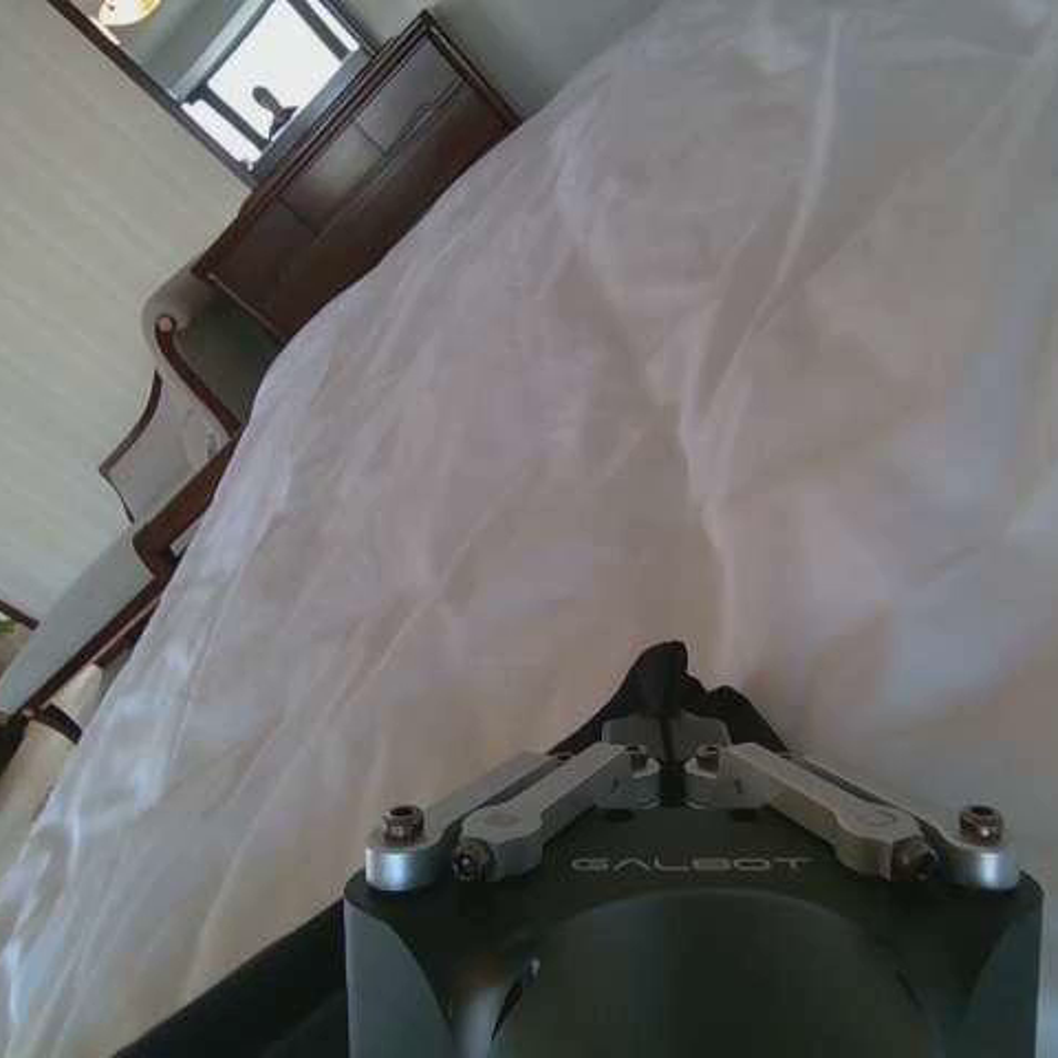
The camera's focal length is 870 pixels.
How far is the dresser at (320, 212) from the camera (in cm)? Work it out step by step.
True size ≈ 111.0 cm
Opposite edges: (233, 299), (471, 64)
Size in pixels = √((471 − 233)² + (299 − 64)²) = 334 px
Depth = focal length × true size ÷ size in pixels = 870 × 111.0 ÷ 334 = 289.1 cm
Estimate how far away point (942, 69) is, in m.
0.452
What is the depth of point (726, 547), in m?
0.324
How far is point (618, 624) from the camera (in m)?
0.344
